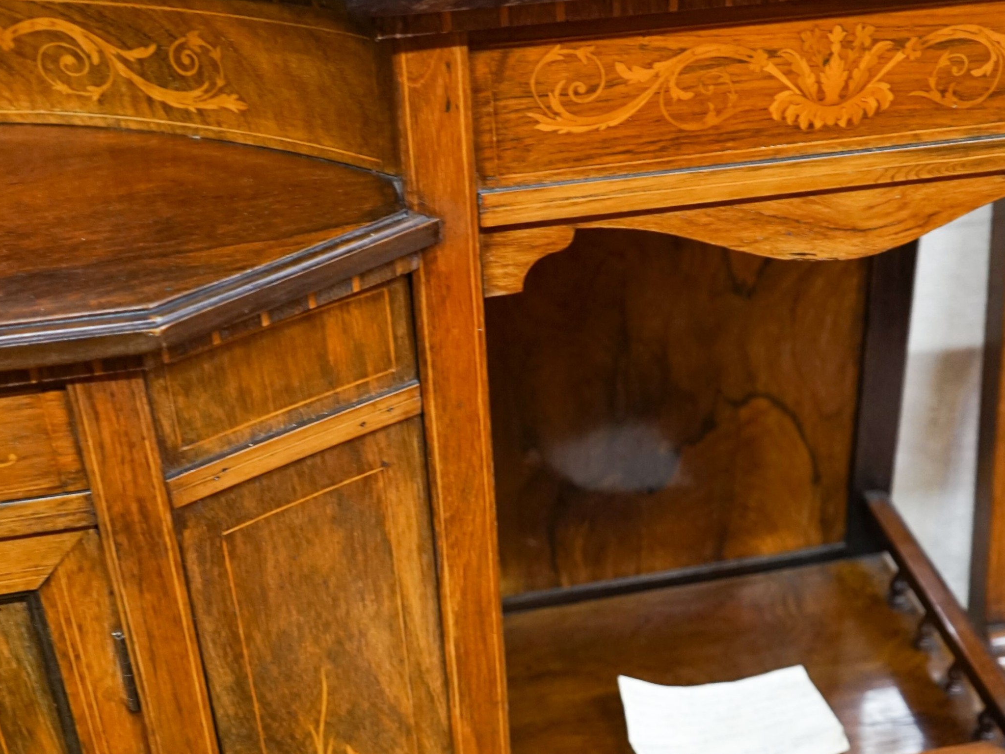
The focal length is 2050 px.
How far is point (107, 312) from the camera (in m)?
1.014
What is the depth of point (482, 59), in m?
1.076
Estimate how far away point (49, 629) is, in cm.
110.4
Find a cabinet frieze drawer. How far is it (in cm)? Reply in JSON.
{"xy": [823, 82], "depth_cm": 112.6}
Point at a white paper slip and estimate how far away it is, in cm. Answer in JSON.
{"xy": [727, 730], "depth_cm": 146.3}
